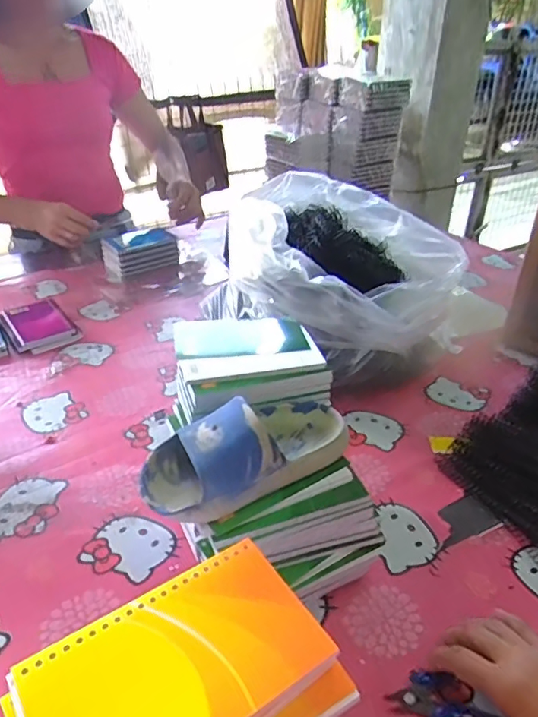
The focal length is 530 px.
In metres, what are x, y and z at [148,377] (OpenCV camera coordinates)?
(-0.175, 0.027, 0.779)

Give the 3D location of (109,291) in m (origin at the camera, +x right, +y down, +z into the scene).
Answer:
(-0.309, -0.131, 1.039)

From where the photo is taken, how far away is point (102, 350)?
2.733ft

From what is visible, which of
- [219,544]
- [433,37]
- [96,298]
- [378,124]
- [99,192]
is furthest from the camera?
[433,37]

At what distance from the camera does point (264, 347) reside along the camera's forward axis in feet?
1.737

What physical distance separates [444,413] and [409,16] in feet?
6.868

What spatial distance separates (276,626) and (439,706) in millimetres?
222

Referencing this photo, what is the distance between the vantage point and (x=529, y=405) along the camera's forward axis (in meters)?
0.674

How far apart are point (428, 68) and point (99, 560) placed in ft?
7.638

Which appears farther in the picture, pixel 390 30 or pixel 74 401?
pixel 390 30

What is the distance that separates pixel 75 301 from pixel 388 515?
692mm

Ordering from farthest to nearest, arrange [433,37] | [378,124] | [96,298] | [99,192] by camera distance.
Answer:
[433,37]
[99,192]
[378,124]
[96,298]

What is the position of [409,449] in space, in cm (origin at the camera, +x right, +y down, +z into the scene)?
(17.1, 11.0, 64.9)

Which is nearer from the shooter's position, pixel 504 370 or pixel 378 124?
pixel 504 370

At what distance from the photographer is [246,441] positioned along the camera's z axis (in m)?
0.403

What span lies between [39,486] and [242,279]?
0.339 metres

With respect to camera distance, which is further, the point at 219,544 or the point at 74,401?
the point at 74,401

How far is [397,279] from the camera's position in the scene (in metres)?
0.756

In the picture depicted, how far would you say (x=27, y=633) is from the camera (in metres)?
0.449

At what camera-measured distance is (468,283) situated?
3.643 feet

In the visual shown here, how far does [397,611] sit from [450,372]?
1.318ft

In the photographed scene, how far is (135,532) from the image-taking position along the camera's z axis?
1.772 ft

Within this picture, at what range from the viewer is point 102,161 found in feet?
4.325
